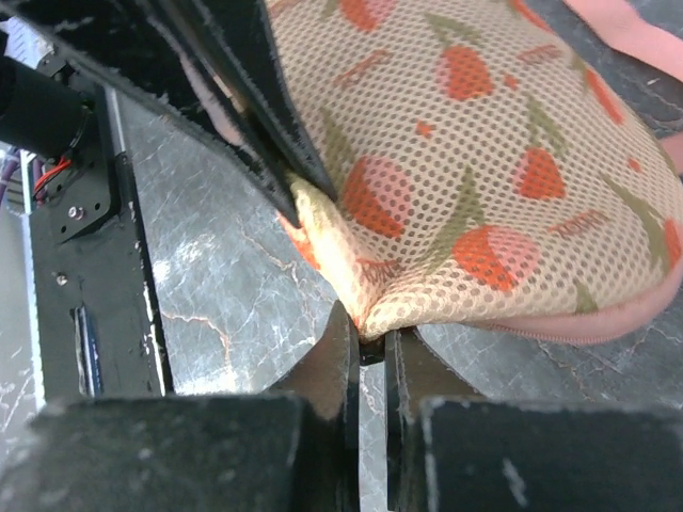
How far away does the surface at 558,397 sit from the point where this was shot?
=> 8.0 inches.
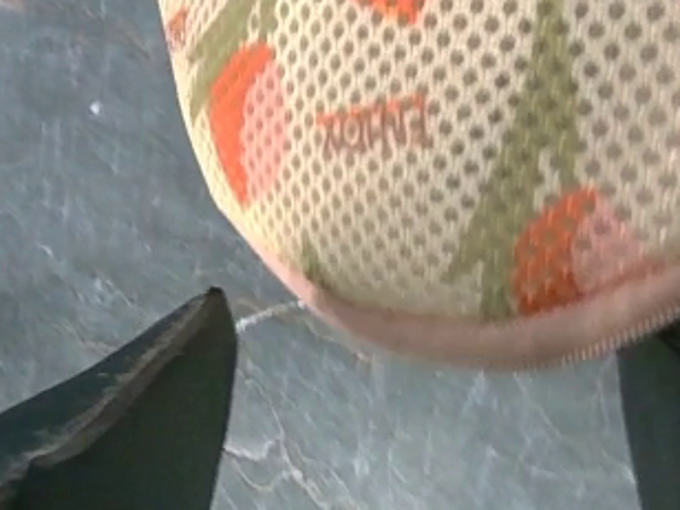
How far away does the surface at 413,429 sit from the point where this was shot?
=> 8.1 inches.
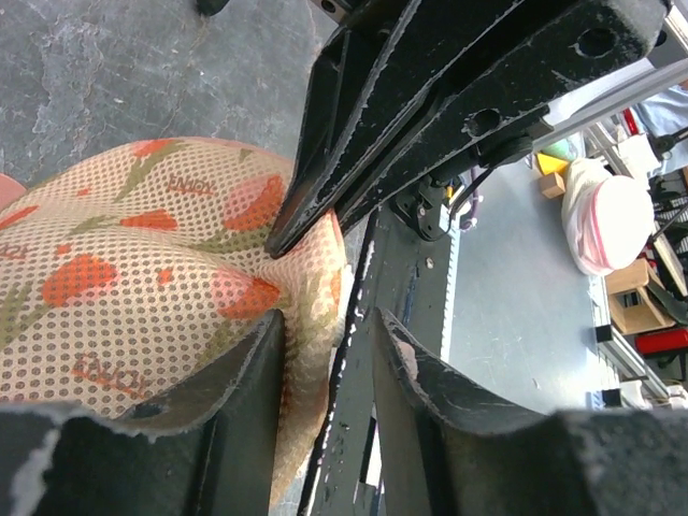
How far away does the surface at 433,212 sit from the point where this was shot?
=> 20.3 inches.
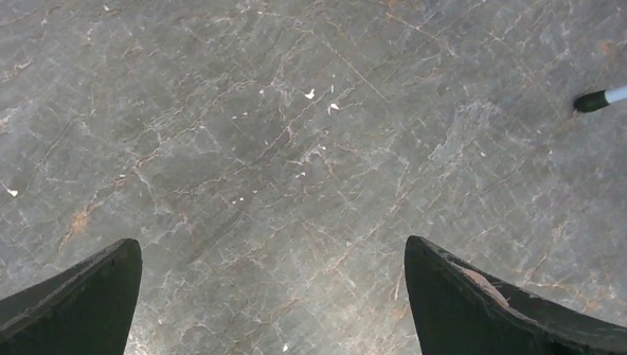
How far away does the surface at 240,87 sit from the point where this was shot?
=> 16.3 inches.
